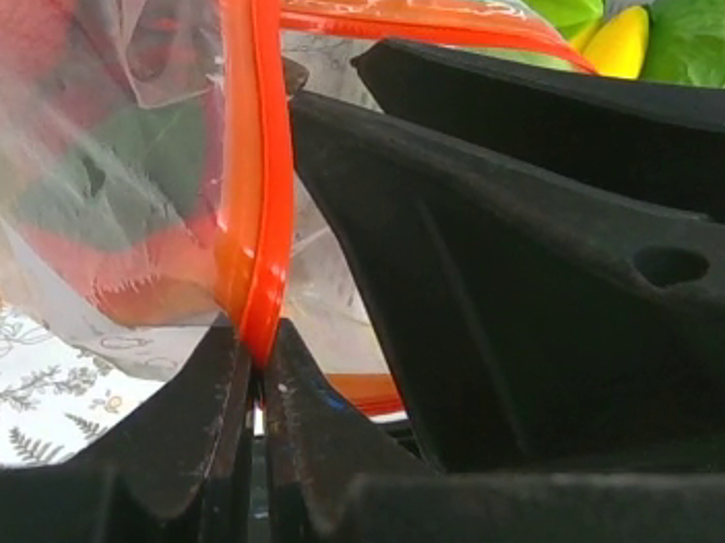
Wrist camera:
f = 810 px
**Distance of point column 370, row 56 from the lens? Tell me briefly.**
It's roughly 17.4 centimeters from the lens.

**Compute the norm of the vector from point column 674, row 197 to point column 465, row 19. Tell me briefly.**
6.1 centimeters or so.

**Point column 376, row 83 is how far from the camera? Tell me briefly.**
The camera is 17.9 centimeters from point column 376, row 83.

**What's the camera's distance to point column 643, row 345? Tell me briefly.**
Somewhere near 13.0 centimeters.

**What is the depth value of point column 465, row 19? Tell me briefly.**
About 18.2 centimeters.

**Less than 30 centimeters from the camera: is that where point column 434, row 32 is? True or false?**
True

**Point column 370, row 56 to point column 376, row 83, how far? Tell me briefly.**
Just about 0.7 centimeters.

